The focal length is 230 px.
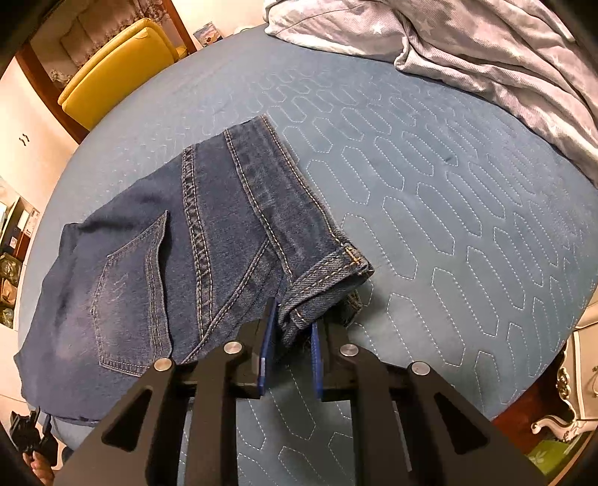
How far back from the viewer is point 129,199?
168mm

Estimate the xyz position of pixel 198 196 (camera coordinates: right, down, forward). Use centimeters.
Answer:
(-7.2, -3.6, 14.8)

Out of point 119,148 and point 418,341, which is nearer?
point 418,341

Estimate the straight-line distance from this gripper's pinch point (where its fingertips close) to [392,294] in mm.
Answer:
56

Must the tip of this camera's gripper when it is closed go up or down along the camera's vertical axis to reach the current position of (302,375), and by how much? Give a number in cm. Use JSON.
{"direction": "down", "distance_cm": 3.9}

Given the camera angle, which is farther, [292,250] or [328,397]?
[292,250]

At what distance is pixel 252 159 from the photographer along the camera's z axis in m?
0.149

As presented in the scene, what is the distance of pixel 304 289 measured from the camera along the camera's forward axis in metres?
0.102

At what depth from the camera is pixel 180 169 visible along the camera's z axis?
0.533 ft

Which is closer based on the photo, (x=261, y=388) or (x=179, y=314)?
(x=261, y=388)

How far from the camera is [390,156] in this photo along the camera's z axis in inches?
7.08

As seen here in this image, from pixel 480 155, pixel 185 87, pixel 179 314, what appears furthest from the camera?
pixel 185 87

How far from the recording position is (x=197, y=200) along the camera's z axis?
0.147 meters

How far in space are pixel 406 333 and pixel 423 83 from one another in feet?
1.082

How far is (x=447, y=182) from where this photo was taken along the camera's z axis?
157 mm

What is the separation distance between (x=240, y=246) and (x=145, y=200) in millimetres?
115

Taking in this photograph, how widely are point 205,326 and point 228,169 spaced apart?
104 mm

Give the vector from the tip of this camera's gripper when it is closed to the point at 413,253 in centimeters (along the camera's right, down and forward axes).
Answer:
(7.4, -3.3, 1.1)

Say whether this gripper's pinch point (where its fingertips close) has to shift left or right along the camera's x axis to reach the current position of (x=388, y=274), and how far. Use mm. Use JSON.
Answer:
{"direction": "right", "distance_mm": 55}

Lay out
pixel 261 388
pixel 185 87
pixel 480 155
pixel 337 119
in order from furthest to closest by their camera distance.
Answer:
pixel 185 87 > pixel 337 119 > pixel 480 155 > pixel 261 388

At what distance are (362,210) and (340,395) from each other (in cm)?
12.9

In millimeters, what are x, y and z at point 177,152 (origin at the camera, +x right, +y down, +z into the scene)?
(-163, -127, 255)

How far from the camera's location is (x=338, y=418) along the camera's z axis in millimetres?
105

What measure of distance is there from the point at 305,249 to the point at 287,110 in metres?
0.212

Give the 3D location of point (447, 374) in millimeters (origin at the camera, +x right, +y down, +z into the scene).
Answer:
(88, 76, 101)

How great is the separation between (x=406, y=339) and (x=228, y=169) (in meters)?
0.161

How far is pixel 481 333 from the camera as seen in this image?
0.105 m
